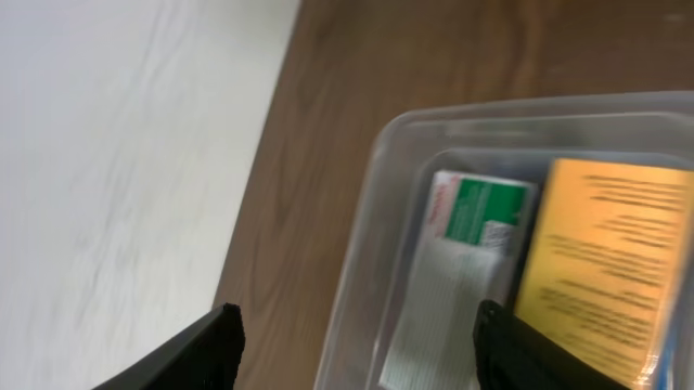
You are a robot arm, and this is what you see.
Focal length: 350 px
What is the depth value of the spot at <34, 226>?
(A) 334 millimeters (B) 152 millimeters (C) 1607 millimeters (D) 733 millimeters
A

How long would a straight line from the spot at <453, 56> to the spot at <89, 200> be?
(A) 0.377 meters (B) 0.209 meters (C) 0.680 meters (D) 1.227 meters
A

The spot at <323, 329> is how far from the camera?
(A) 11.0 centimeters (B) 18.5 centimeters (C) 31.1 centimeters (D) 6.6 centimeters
C

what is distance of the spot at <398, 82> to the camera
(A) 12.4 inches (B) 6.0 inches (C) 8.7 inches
A

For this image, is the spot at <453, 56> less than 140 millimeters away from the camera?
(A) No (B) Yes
A

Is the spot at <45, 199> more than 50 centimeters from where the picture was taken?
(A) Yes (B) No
B

